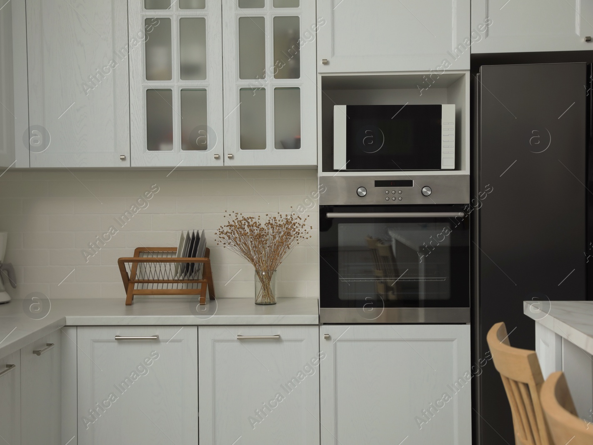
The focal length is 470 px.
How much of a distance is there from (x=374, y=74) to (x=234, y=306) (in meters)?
1.21

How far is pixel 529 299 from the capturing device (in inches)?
75.0

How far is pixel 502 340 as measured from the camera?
110 cm

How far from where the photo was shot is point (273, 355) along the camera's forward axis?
76.9 inches

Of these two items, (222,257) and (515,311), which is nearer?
(515,311)

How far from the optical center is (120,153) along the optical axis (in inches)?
83.0

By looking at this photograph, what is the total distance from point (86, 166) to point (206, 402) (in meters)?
1.16

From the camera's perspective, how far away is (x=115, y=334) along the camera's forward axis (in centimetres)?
195

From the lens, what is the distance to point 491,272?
1.93m

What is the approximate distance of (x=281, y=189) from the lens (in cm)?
243

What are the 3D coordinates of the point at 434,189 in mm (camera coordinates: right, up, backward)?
(576, 140, -1989)

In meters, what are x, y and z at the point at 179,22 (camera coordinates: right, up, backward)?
(-0.53, 0.90, -2.11)

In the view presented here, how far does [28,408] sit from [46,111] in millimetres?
1255

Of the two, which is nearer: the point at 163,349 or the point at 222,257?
the point at 163,349

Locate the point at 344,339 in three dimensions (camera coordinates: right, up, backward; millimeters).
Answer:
(199, -487, -1972)

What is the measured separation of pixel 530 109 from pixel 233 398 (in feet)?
5.53

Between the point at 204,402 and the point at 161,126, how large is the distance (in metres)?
1.21

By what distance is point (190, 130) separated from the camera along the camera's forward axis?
2.12 meters

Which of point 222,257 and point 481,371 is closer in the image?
point 481,371

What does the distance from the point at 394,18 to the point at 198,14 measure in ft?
2.82

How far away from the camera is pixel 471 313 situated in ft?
6.62
